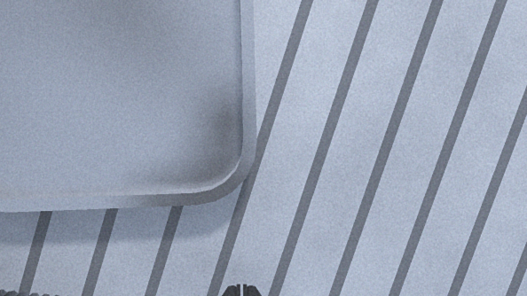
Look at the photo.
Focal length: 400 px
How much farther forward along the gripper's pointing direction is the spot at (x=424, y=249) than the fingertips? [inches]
0.3 inches.
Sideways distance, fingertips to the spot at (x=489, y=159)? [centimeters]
8.4 centimeters right.
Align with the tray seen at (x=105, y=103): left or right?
Left.
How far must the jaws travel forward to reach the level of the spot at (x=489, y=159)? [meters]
0.006 meters.
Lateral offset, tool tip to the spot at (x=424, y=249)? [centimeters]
6.3 centimeters right.
